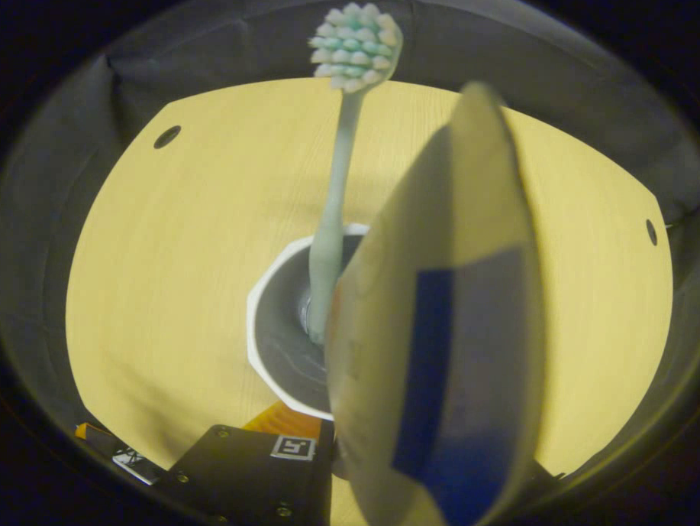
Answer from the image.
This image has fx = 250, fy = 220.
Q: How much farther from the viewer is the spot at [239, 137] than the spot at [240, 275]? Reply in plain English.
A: About 4 cm further away.
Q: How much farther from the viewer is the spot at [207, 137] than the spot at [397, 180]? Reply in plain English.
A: About 3 cm further away.
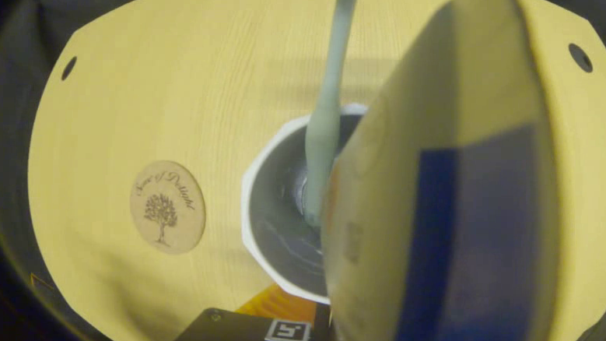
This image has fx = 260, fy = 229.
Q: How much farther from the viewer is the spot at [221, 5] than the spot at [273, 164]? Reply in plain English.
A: About 13 cm further away.
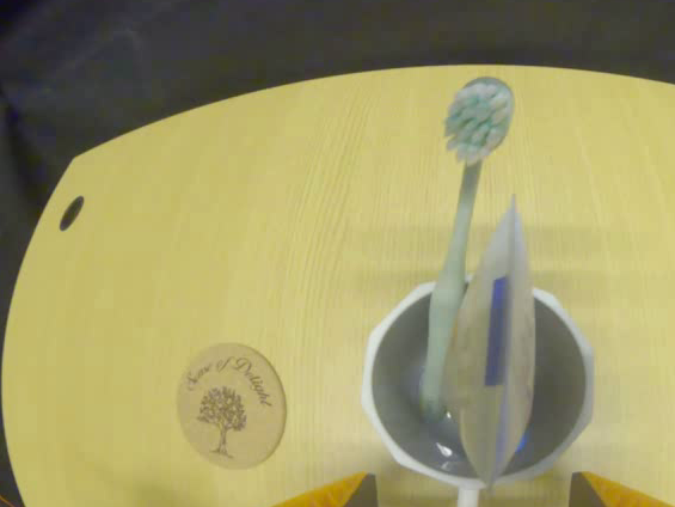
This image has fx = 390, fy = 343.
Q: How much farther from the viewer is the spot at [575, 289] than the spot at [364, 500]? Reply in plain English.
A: About 7 cm further away.
